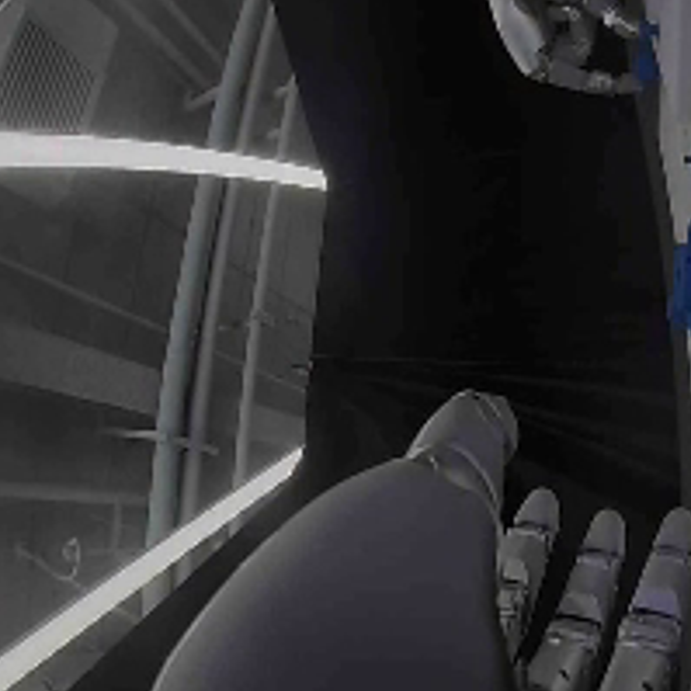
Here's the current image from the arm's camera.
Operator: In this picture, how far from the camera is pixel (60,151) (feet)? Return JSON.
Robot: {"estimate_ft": 5}
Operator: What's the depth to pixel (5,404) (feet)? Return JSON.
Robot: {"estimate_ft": 6}
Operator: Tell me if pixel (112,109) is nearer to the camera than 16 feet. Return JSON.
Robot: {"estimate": true}
